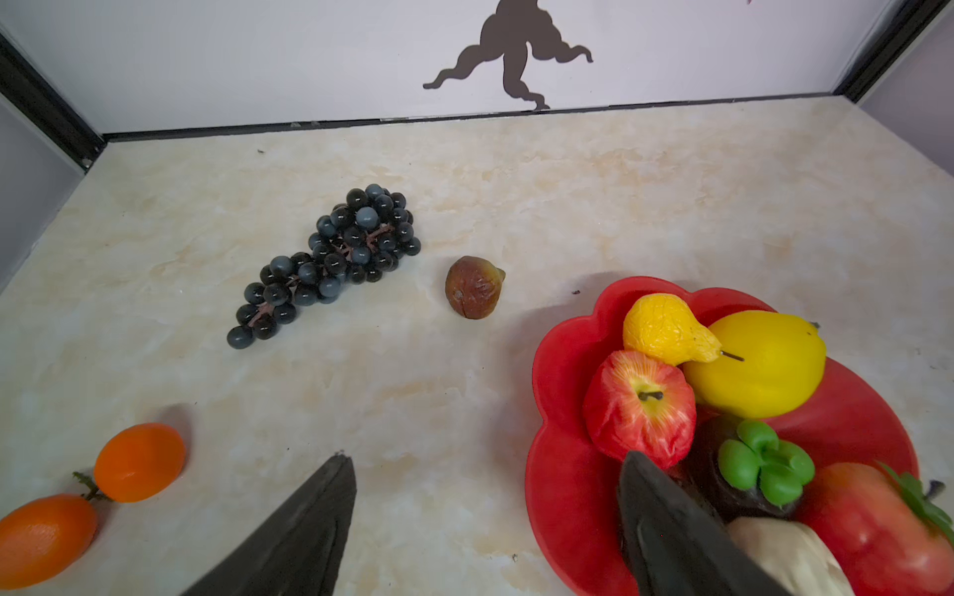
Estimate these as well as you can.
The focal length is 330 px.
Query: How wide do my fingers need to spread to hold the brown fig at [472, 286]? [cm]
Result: 4.7 cm
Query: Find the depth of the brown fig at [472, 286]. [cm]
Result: 27.6 cm
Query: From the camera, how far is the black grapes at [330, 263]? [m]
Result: 0.279 m
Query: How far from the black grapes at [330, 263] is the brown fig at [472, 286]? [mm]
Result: 121 mm
